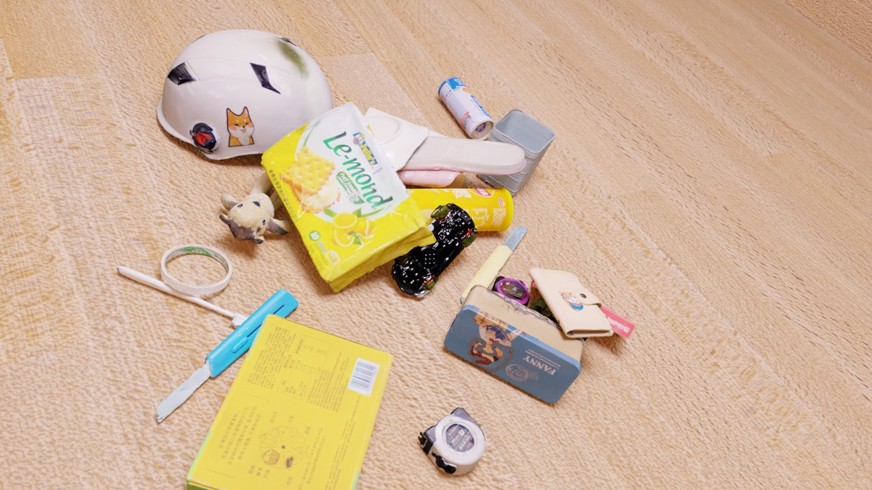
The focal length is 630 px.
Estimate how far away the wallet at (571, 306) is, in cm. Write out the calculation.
Edges: (529, 270), (612, 334)
True span ≈ 14.0 cm
Apparent span = √((612 − 529)² + (334 − 270)²) = 105 px
Depth = focal length × true span / apparent span = 630 × 14.0 / 105 = 84.0 cm
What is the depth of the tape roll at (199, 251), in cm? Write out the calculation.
Edges: (160, 270), (232, 270)
True span ≈ 9.2 cm
Apparent span = 232 − 160 = 72 px
Depth = focal length × true span / apparent span = 630 × 9.2 / 72 = 80.5 cm
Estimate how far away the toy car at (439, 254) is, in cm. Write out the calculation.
Edges: (466, 211), (399, 288)
True span ≈ 14.6 cm
Apparent span = √((466 − 399)² + (288 − 211)²) = 102 px
Depth = focal length × true span / apparent span = 630 × 14.6 / 102 = 90.2 cm
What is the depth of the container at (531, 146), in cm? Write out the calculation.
Edges: (533, 118), (492, 186)
True span ≈ 13.7 cm
Apparent span = √((533 − 492)² + (186 − 118)²) = 79 px
Depth = focal length × true span / apparent span = 630 × 13.7 / 79 = 109.3 cm
